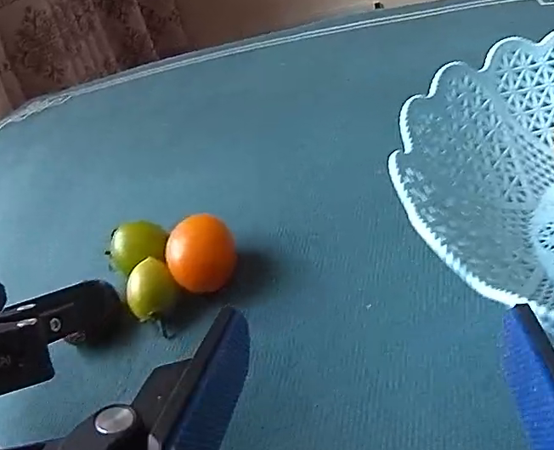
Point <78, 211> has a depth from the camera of 378 millimeters.
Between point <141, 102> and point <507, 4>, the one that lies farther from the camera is point <141, 102>.
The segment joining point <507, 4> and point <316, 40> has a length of 197 millimeters.
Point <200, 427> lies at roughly 89 millimeters from the camera.
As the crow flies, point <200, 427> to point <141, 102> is 470 millimeters.
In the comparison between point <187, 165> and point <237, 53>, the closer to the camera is point <187, 165>.
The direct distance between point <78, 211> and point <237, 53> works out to 266 millimeters.
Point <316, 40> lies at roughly 506 millimeters from the camera.
